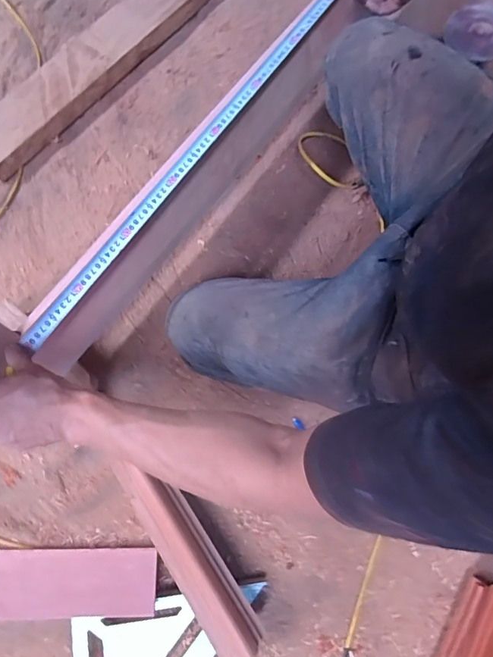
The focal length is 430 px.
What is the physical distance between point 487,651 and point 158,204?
770 mm

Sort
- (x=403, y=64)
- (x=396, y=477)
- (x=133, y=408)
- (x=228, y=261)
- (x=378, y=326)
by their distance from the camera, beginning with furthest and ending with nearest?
(x=228, y=261), (x=403, y=64), (x=378, y=326), (x=133, y=408), (x=396, y=477)

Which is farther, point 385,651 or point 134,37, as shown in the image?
point 134,37

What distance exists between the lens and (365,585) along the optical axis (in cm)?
69.4

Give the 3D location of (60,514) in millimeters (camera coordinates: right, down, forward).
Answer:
(-305, 306, 662)

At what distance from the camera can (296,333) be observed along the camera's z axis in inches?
21.00

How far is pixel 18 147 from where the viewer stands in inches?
30.67

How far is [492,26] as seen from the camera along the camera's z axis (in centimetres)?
85.7

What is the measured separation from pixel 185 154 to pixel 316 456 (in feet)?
1.536

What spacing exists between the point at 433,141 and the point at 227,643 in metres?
0.706

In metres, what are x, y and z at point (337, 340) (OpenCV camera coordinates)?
(0.104, 0.017, 0.525)

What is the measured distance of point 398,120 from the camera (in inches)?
23.82

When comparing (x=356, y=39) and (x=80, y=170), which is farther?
(x=80, y=170)

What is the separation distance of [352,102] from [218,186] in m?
0.223

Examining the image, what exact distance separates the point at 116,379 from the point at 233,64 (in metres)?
0.670

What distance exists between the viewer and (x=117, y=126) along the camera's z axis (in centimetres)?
86.6

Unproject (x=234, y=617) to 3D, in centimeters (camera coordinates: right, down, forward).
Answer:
(-1.8, 40.0, 57.3)

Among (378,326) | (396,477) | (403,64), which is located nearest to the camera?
(396,477)

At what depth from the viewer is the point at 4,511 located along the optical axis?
65.3 cm

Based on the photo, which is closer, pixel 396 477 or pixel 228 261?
pixel 396 477

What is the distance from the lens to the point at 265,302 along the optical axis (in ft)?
1.964

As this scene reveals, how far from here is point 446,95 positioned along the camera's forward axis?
1.908 ft

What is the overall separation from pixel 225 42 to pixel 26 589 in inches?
41.92
